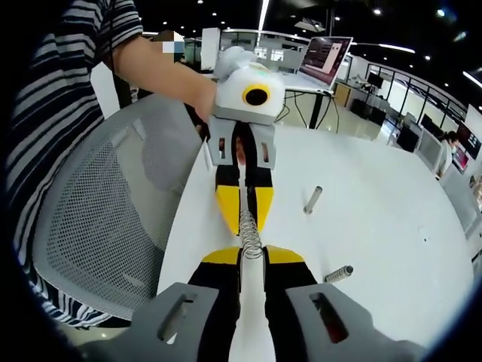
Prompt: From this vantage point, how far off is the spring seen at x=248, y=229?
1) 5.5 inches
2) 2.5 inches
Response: 1

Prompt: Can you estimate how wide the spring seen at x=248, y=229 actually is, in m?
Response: 0.016 meters

